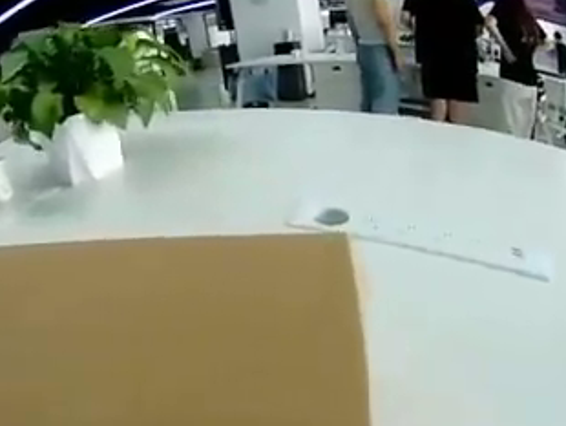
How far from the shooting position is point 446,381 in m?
0.22

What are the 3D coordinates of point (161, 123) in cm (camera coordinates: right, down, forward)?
(-33.4, -26.4, 104.3)

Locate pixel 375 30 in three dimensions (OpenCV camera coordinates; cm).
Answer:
(68.8, -123.6, 236.9)

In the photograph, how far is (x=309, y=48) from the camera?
5207 millimetres

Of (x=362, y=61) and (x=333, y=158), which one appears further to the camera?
(x=362, y=61)

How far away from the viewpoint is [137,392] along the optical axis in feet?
0.36

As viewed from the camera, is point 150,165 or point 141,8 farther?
point 141,8

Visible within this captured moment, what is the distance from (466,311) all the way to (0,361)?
0.32 m

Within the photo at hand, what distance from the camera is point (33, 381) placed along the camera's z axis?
0.11m

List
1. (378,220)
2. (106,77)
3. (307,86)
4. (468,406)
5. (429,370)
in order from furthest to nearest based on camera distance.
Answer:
(307,86)
(106,77)
(378,220)
(429,370)
(468,406)

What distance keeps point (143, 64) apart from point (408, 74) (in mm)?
2660

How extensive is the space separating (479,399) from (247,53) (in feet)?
18.81

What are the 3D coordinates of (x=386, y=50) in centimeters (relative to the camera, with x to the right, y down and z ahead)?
(75.6, -111.0, 241.9)

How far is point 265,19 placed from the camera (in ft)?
16.74

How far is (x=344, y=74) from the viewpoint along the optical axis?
2.91 metres

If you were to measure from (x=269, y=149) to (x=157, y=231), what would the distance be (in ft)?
1.07

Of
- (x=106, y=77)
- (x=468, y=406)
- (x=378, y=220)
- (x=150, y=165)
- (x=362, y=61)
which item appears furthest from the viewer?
(x=362, y=61)

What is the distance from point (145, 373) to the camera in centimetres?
11.9

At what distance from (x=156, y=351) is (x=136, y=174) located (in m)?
0.55

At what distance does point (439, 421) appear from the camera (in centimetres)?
19.4

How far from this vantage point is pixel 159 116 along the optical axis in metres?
1.17

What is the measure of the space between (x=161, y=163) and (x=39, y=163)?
439mm
